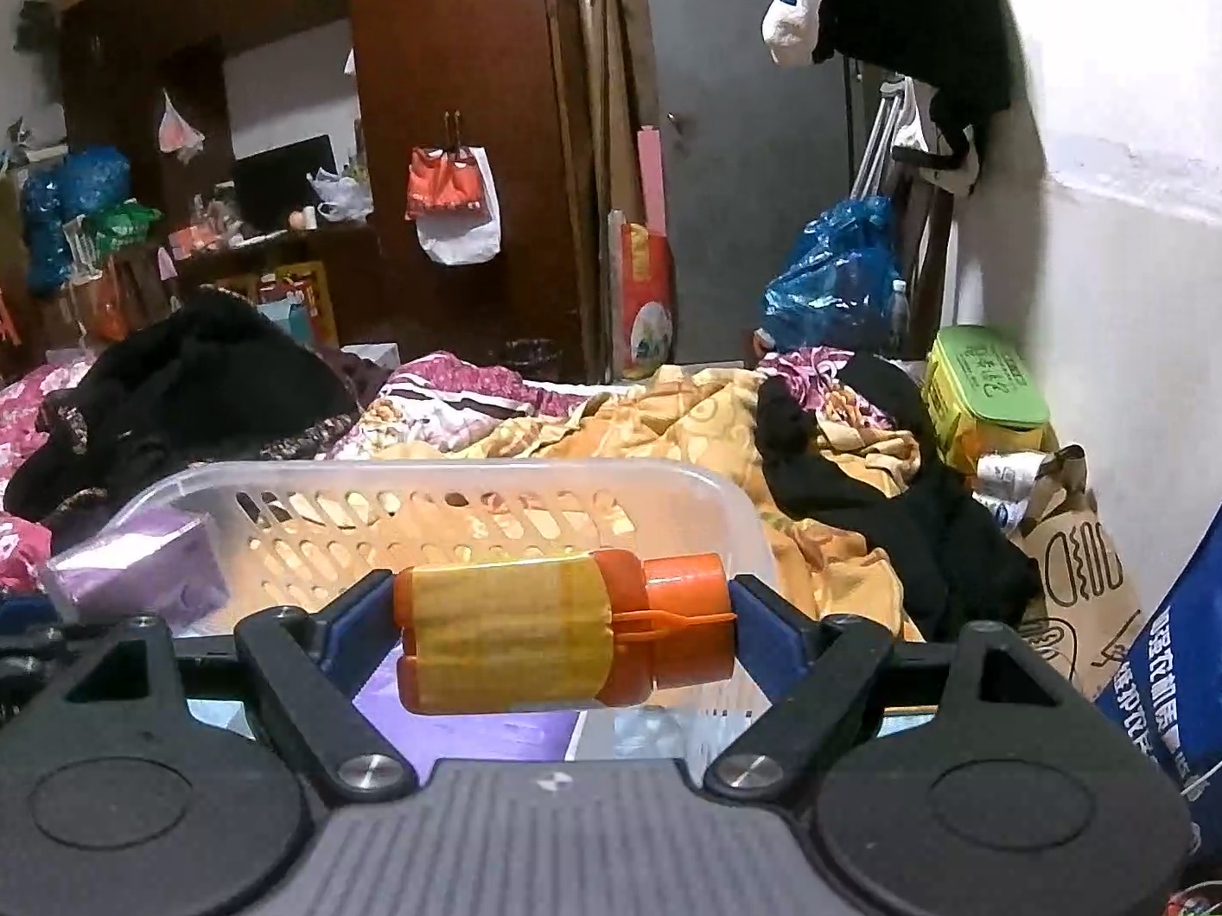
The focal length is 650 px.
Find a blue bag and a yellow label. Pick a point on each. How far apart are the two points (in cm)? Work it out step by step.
Blue bag: pixel (833, 290), depth ≈ 134.4 cm
Yellow label: pixel (512, 634), depth ≈ 11.9 cm
Offset in the image plane ≈ 70.7 cm
Depth offset = 134.4 - 11.9 = 122.5 cm
Straight-line distance = sqrt(offset in the image plane^2 + depth offset^2) = sqrt(70.7^2 + 122.5^2) = 141.4 cm
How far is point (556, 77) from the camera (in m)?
2.040
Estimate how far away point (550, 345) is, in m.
2.487
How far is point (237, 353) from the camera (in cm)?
126.7
